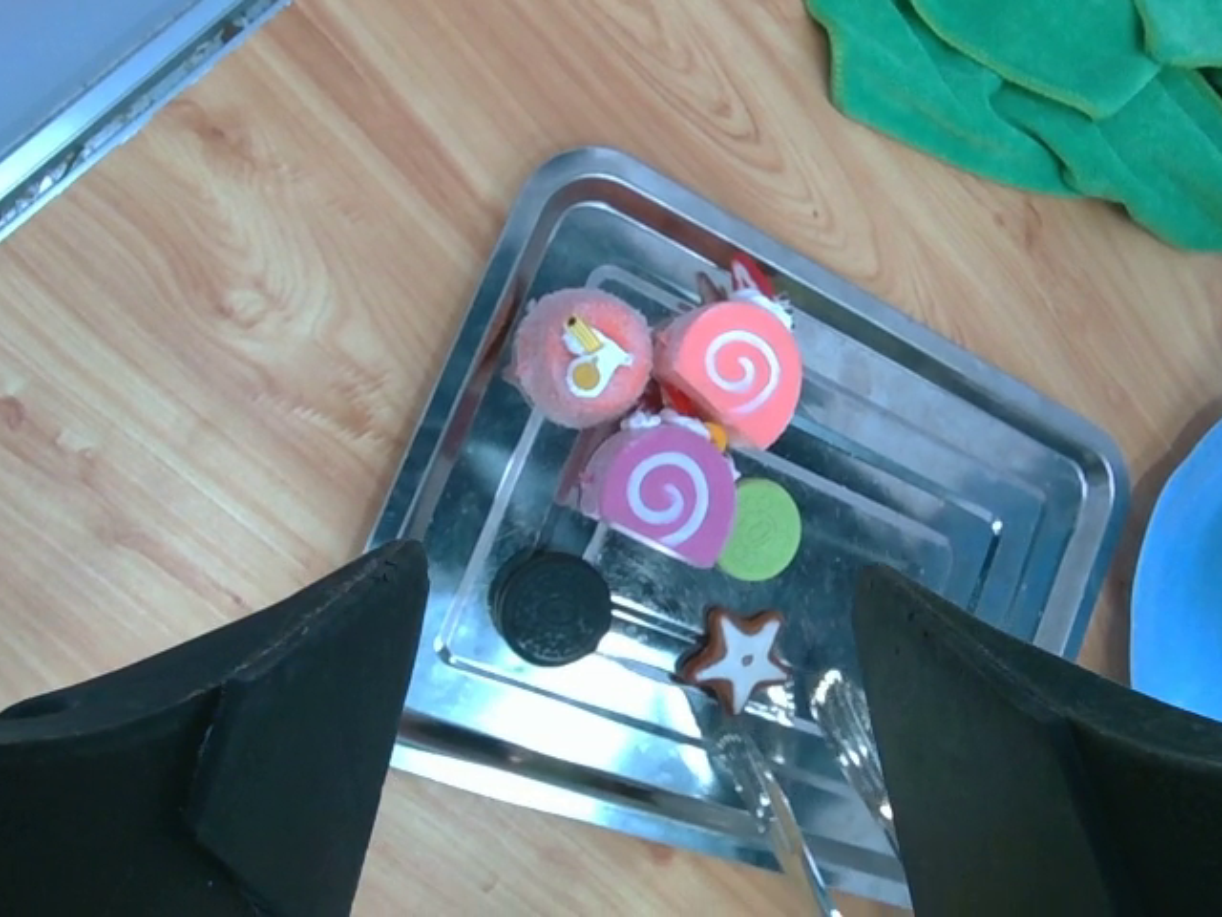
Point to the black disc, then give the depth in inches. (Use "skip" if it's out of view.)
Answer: 552,608, 13.0 in
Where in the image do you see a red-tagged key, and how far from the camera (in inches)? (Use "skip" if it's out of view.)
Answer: skip
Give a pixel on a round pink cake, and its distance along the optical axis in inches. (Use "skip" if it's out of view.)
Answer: 581,352, 12.1 in
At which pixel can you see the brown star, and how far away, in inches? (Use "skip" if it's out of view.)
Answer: 734,656, 14.2 in
